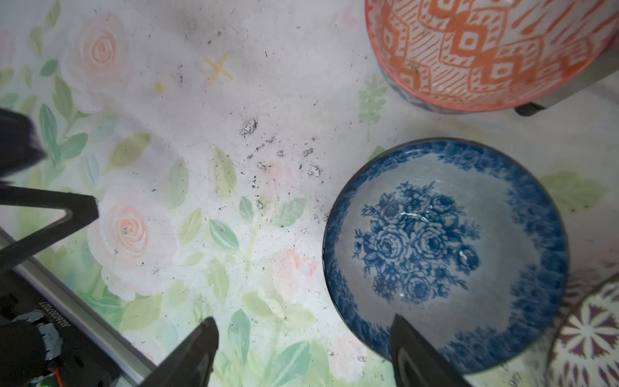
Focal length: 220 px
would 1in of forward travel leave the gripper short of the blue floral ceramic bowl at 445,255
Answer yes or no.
Yes

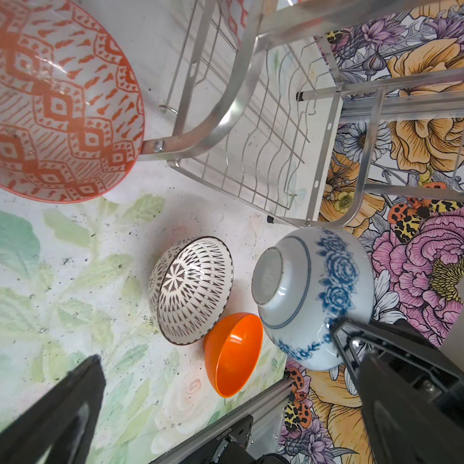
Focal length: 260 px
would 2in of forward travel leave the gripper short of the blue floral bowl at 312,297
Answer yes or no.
Yes

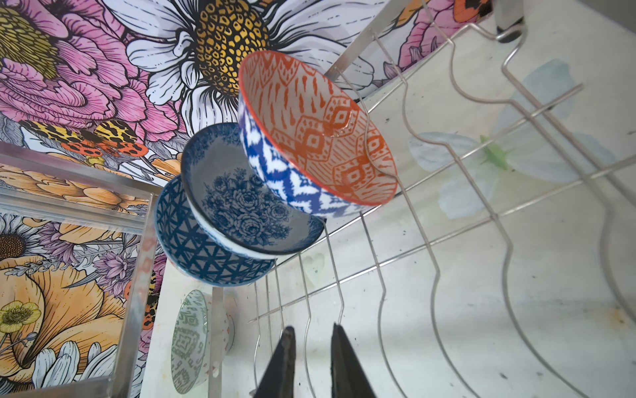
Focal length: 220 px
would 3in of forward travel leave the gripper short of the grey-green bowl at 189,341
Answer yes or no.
Yes

